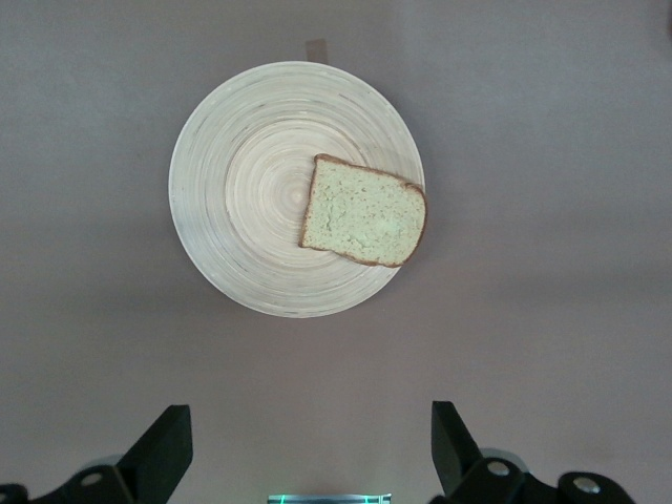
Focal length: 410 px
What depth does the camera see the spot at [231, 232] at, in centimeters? 51.3 cm.
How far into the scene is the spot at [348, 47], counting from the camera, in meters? 0.475 m.
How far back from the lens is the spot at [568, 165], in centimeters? 50.2 cm.
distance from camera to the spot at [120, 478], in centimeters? 10.5 cm.
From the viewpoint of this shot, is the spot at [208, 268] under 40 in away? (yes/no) Yes.
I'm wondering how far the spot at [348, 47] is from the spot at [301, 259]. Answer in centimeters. 26.1 cm.
